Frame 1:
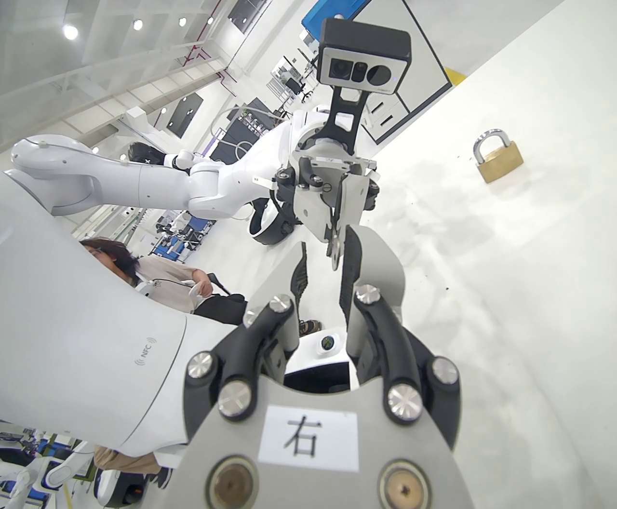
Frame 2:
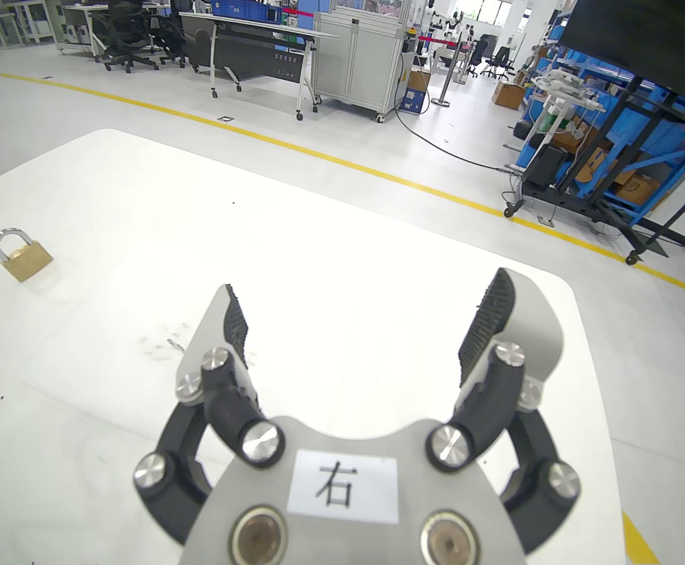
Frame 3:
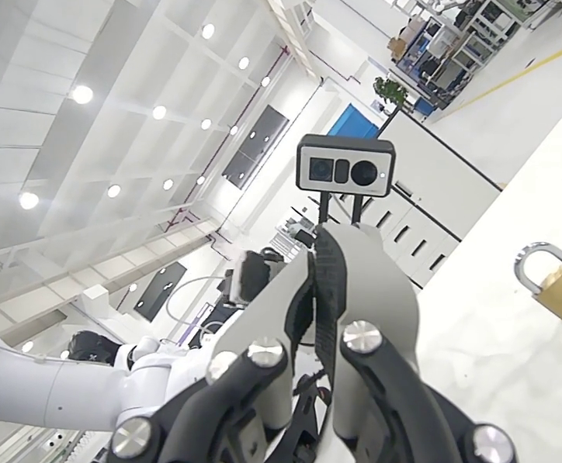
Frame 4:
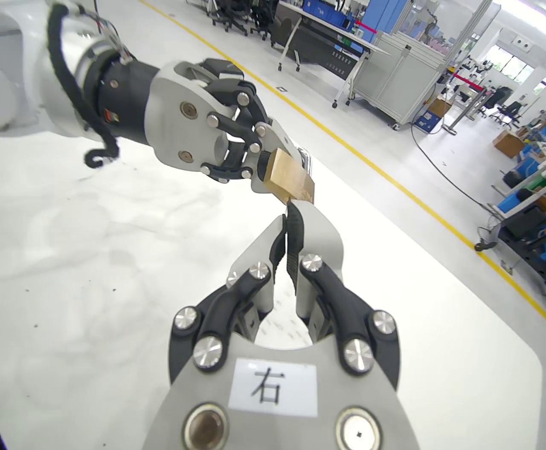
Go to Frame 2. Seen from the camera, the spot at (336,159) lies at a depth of 2235 mm.
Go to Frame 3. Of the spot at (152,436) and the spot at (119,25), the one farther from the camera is the spot at (119,25).
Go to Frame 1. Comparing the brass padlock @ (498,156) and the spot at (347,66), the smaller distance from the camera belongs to the spot at (347,66).
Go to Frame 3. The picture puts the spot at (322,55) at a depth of 6614 mm.
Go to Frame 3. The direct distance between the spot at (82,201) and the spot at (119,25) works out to 2283 mm.
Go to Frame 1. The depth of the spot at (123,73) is 3907 mm.
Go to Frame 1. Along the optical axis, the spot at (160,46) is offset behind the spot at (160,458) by 4036 mm.
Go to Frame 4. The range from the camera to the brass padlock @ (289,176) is 150 mm.
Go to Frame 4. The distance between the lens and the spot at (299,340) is 246 mm.
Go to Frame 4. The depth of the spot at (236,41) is 3397 mm.
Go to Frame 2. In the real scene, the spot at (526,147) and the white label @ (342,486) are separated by 3299 mm, point to point.
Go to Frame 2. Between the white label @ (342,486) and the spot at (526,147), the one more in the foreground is the white label @ (342,486).
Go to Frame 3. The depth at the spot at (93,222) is 5514 mm.
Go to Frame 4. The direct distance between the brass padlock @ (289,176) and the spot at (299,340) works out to 206 mm.
